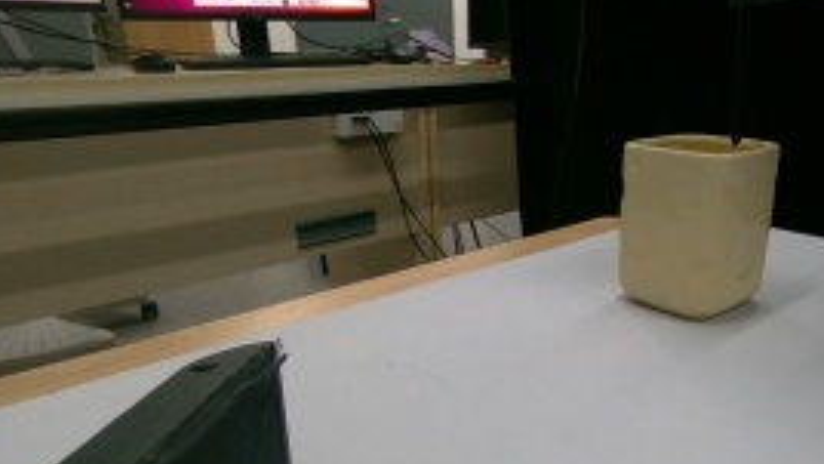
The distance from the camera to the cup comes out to 402 mm.
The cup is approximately 94 mm in width.
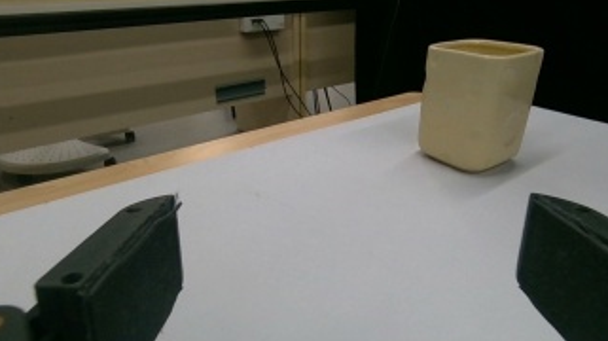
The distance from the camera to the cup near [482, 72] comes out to 344 mm.
